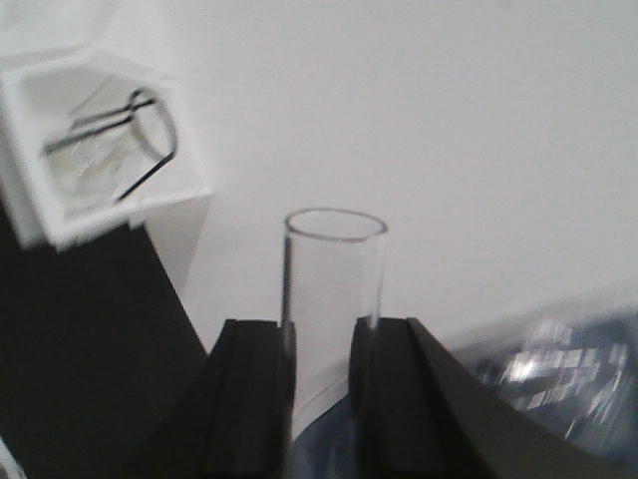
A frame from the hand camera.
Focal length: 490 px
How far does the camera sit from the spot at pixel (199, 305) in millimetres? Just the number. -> 688
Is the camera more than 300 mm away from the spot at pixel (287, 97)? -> yes
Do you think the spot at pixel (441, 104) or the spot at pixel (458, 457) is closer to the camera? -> spot at pixel (458, 457)
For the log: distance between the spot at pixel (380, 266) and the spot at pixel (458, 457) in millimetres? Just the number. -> 574
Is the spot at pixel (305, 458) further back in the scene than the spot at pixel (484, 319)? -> no
